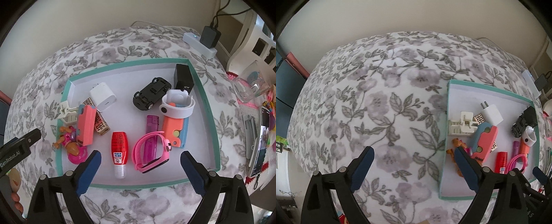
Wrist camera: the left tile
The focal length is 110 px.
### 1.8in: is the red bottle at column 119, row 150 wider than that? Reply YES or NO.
NO.

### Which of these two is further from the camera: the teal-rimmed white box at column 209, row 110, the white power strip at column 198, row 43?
The white power strip is the more distant one.

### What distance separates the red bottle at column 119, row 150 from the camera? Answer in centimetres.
Depth: 15.6cm.

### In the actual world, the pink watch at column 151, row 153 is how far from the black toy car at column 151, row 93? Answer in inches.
Close to 3.9in.

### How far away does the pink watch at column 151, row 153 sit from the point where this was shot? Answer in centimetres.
The pink watch at column 151, row 153 sits about 15.9cm away.

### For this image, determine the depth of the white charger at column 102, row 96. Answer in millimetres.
The white charger at column 102, row 96 sits about 179mm away.

